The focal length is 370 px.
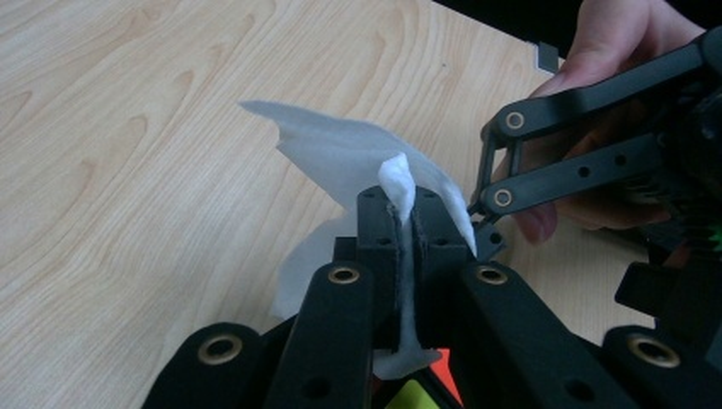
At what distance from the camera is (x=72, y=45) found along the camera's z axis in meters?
0.248

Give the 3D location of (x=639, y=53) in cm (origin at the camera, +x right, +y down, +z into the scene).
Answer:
(9.5, -5.2, 12.5)

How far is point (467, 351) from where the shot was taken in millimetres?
69

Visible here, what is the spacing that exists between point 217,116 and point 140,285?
4.60 inches

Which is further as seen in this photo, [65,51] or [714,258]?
[65,51]

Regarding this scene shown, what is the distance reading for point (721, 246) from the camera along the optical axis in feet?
0.337

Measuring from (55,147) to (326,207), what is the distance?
15.6 cm

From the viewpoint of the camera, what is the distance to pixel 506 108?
0.342 ft

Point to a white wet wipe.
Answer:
(358, 157)

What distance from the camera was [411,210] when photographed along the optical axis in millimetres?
94

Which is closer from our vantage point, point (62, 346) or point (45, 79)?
point (62, 346)

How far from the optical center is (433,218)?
87 millimetres

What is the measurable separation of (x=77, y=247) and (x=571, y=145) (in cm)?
22.7

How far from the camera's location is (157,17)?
0.916 feet

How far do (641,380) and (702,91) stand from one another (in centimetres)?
9.0

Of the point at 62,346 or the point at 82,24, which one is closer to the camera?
the point at 62,346

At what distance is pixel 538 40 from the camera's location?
0.404 meters

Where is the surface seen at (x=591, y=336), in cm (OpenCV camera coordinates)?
(13.6, 7.8, 21.7)
